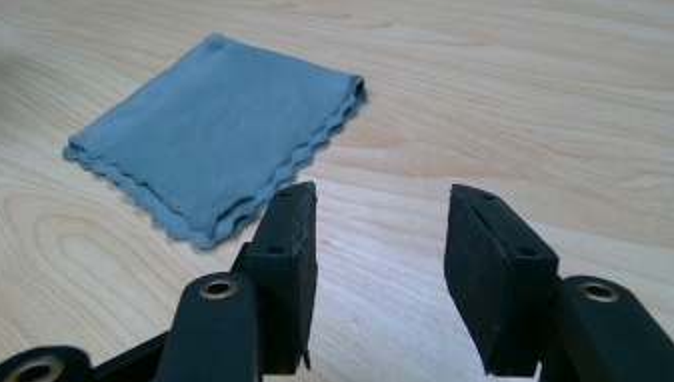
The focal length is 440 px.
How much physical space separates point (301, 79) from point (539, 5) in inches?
6.64

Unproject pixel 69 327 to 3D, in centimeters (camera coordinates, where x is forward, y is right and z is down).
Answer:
(16.7, -10.3, 5.2)

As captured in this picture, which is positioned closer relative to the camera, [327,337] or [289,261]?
[289,261]

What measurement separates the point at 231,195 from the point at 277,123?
2.08 inches

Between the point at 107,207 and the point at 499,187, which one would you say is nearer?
the point at 499,187

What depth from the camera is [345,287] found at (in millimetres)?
163

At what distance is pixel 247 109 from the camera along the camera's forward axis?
9.61 inches

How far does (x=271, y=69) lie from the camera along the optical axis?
26.6 centimetres

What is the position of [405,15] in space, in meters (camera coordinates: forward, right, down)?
(0.300, 0.047, -0.120)

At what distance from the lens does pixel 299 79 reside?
25.5 cm

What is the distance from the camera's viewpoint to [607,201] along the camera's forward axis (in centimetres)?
17.4

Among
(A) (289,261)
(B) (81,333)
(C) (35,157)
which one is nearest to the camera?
(A) (289,261)

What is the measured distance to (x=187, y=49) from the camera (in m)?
0.307

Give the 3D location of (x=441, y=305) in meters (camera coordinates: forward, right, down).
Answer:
(0.153, 0.037, 0.041)

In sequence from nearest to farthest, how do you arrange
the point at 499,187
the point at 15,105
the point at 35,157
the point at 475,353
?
the point at 475,353 → the point at 499,187 → the point at 35,157 → the point at 15,105

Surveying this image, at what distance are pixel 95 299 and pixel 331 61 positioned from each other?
0.604 feet

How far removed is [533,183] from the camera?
18.5 centimetres

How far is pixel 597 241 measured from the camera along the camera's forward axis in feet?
0.530

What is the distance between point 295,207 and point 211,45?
0.230 metres

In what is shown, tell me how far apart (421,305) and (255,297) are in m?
0.097

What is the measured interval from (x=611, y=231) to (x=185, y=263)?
6.70 inches

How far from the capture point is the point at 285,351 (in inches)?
3.04

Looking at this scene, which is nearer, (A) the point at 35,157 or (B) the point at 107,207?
(B) the point at 107,207
